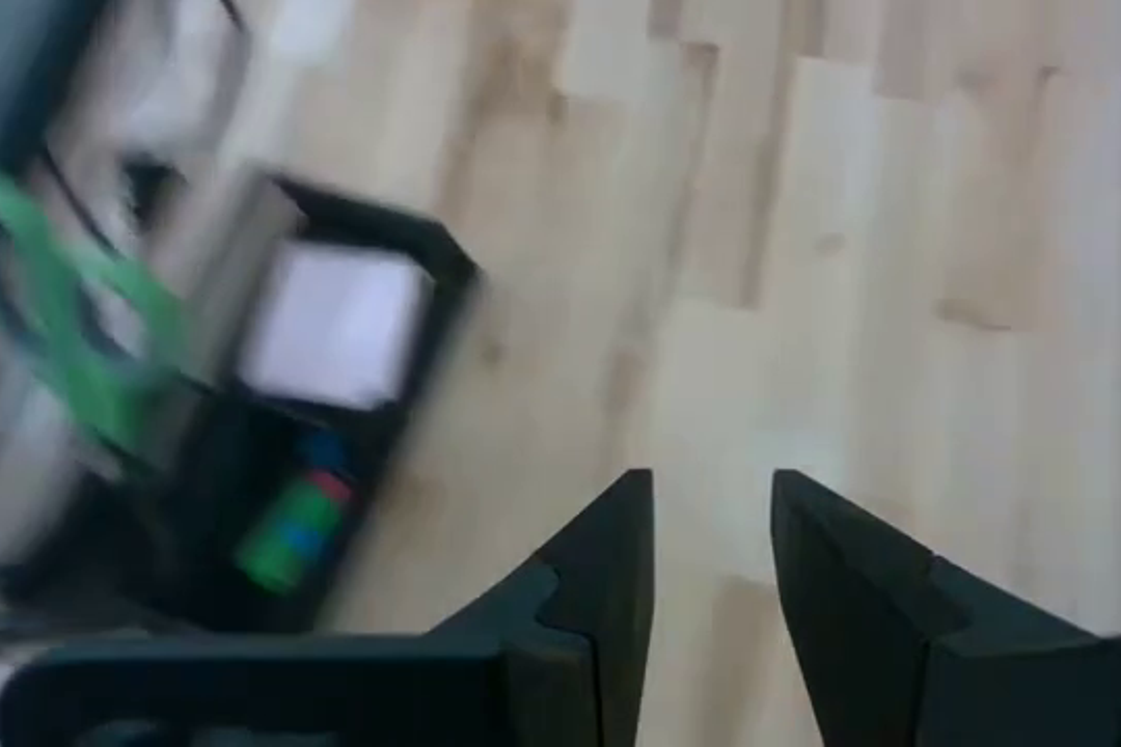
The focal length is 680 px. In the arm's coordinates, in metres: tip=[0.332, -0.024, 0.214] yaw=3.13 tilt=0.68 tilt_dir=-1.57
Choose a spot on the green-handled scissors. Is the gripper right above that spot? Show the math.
Green-handled scissors: pixel (38, 303)
Spot straight below the gripper: (678, 571)
Error right in the image ≈ -0.208 m
Error up in the image ≈ 0.075 m
Image right, in the arm's axes = (cos(yaw), sin(yaw)) = (cos(3.13), sin(3.13)) = (-1.000, 0.012)
Image up, in the arm's axes = (-sin(yaw), cos(yaw)) = (-0.012, -1.000)
Move = error right × image right + error up × image up = -0.208 × (-1.000, 0.012) + 0.075 × (-0.012, -1.000) = (0.207, -0.077) m
New position = tip + move = (0.332, -0.024) + (0.207, -0.077) = (0.539, -0.101) m
Length of the move = √(0.207² + (-0.077)²) = 0.221 m
Lined up (within 0.02 m)? 0.221 ≥ 0.02, so no
